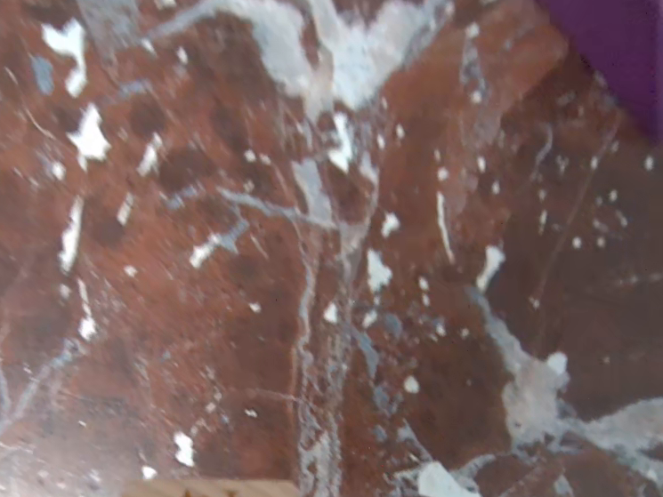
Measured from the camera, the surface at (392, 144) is 16.8 centimeters away.
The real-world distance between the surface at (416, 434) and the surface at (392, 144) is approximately 7.1 centimeters.
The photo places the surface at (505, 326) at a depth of 16.8 centimeters.
